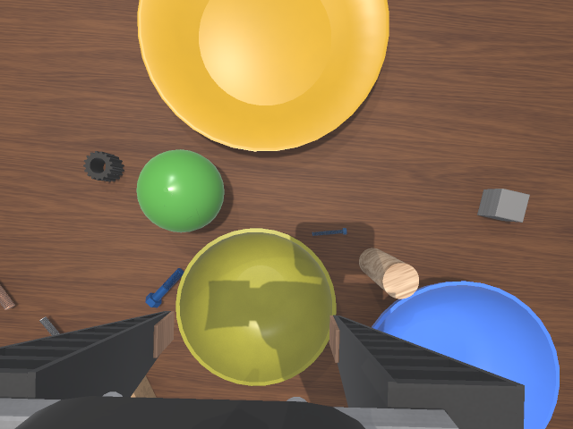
(1) Measure how far the plate at (263,64) and the bowl at (255,307) are from each other. (in centimeters)
Solution: 22.1 centimeters
(2) Distance, the cylinder at (389,273) to the ball at (180,190) (centimeters)?
Solution: 15.9 centimeters
(3) Please tell me the depth of the cylinder at (389,273) as seen from the camera. (in centimeters)
Solution: 20.8 centimeters
(4) What's the depth of the bolt at (330,232) in this frame (centimeters)?
Solution: 27.0 centimeters
(5) How far from the camera would you say the ball at (180,190) is (centimeters)?
Solution: 20.7 centimeters
(6) what's the real distance the gear at (98,166) to the bolt at (330,232)
(in centimeters)
Solution: 21.8 centimeters
